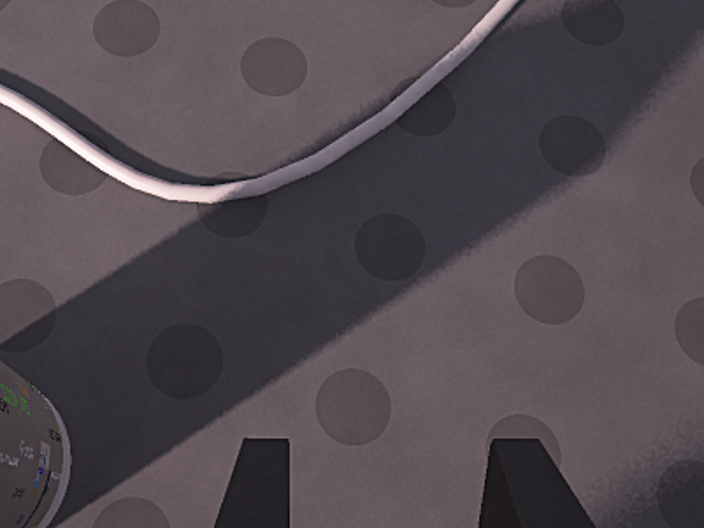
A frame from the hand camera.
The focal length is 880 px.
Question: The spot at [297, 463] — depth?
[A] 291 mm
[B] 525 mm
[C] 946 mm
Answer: [A] 291 mm

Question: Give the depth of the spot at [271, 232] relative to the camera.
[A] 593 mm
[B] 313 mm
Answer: [B] 313 mm

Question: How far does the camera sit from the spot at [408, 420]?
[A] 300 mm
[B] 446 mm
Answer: [A] 300 mm

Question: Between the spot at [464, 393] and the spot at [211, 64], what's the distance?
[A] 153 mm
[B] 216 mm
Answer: [A] 153 mm

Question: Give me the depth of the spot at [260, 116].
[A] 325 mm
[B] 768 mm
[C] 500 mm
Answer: [A] 325 mm

